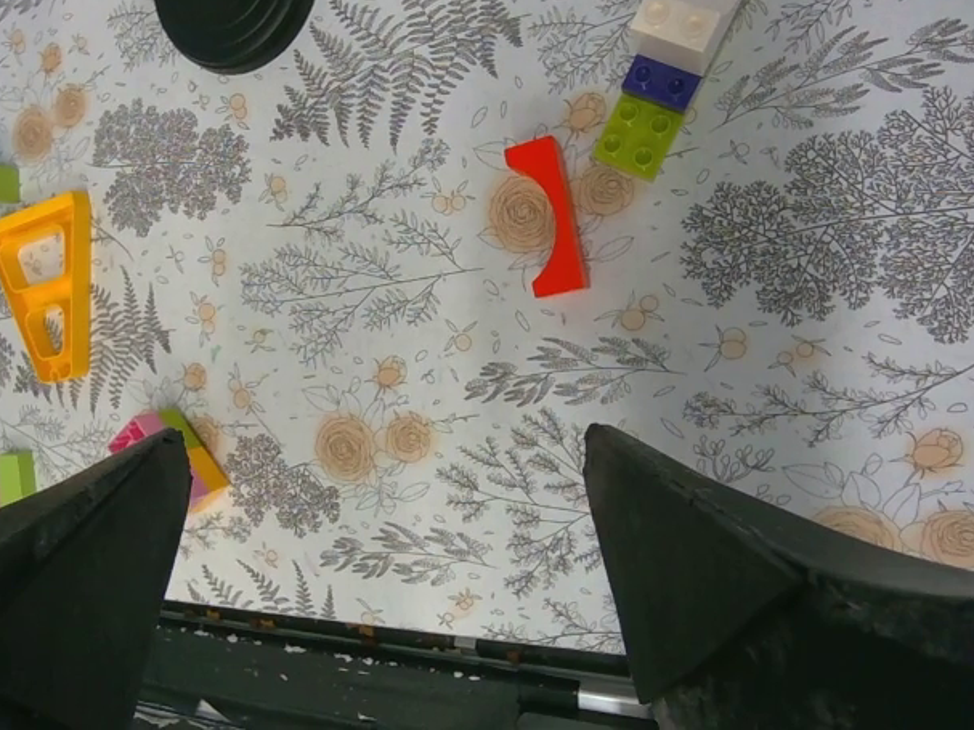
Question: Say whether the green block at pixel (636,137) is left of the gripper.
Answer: no

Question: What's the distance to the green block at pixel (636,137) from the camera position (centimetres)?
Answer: around 33.1 centimeters

